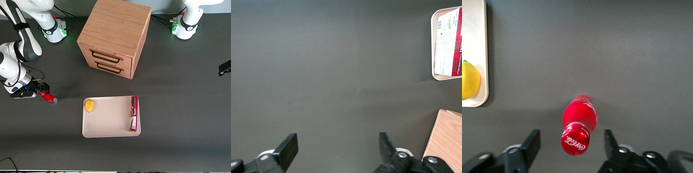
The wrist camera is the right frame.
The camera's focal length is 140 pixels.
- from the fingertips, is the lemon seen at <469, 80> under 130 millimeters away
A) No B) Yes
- A
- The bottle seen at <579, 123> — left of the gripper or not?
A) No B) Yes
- A
